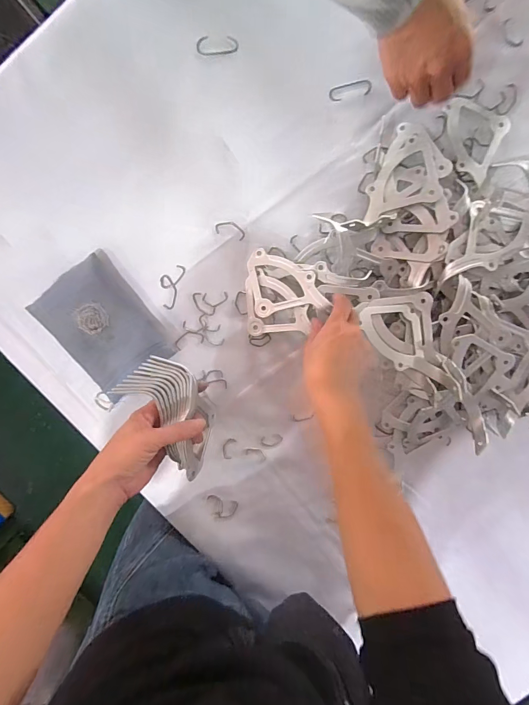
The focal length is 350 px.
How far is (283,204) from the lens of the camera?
0.468 m

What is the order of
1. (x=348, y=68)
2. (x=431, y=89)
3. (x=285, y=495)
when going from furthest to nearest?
(x=285, y=495) > (x=348, y=68) > (x=431, y=89)

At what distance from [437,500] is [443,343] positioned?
24.6 centimetres

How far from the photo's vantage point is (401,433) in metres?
0.516

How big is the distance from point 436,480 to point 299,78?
0.578 m

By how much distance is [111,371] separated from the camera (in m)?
0.465

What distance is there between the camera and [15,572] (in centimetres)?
28.0

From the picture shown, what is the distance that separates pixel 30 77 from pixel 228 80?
24.6cm

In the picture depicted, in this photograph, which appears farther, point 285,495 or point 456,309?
point 285,495

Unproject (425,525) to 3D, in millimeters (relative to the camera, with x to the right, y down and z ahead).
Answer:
(242, 258, 529)

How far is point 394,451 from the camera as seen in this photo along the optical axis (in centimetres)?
51.8

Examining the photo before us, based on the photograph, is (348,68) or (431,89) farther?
(348,68)

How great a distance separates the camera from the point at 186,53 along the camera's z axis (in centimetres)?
43.3

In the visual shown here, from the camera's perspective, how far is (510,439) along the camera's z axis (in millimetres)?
518

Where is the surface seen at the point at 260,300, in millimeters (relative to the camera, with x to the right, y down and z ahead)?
(-5, -69, 472)

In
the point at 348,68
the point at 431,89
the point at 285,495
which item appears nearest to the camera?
the point at 431,89

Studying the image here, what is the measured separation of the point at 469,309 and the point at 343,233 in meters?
0.182

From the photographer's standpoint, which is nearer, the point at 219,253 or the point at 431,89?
the point at 431,89

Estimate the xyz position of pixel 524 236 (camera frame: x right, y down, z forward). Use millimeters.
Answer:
(322, -144, 438)

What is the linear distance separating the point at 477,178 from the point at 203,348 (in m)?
0.423

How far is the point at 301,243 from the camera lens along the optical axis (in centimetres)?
47.6

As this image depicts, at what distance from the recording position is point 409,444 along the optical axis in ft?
1.706

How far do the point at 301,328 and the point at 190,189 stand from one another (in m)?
0.232
